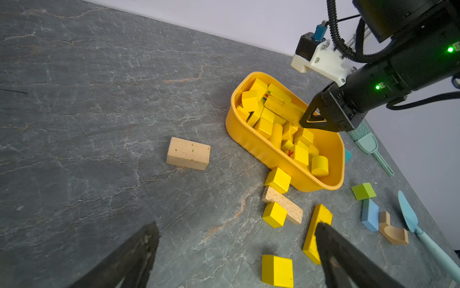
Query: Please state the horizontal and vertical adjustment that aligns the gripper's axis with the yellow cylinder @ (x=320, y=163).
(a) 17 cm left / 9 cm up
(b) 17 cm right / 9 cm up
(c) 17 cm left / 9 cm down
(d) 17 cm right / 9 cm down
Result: (d) 17 cm right / 9 cm down
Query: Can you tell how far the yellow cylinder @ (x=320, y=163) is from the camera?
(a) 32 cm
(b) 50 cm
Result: (a) 32 cm
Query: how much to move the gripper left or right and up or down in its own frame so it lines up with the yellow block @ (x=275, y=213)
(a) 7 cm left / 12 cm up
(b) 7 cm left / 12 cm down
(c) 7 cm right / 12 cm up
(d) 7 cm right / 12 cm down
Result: (d) 7 cm right / 12 cm down
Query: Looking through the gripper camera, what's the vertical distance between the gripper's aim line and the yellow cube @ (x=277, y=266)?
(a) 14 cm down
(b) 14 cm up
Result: (a) 14 cm down
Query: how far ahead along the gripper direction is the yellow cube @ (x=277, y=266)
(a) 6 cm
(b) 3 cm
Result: (a) 6 cm
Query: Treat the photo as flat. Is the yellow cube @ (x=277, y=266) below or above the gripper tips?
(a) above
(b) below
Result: (b) below
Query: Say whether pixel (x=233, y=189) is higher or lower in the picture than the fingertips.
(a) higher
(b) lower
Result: (a) higher
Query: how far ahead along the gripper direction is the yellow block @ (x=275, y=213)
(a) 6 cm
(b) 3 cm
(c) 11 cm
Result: (c) 11 cm
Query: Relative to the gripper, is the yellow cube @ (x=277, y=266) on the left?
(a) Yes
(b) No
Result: (b) No
